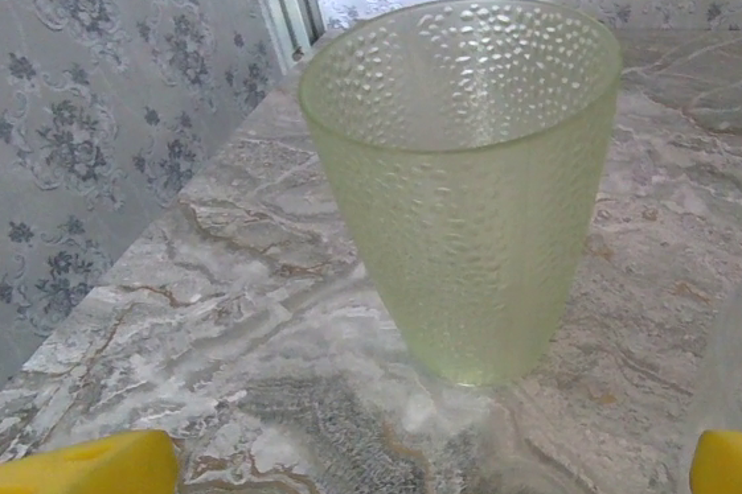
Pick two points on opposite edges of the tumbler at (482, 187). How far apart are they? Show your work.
True size ≈ 7.1 cm
Opposite edges: (316, 150), (591, 212)
Apparent size = √((591 − 316)² + (212 − 150)²) = 282 px
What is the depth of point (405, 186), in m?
0.11
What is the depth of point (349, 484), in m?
0.17
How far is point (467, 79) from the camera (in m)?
0.17
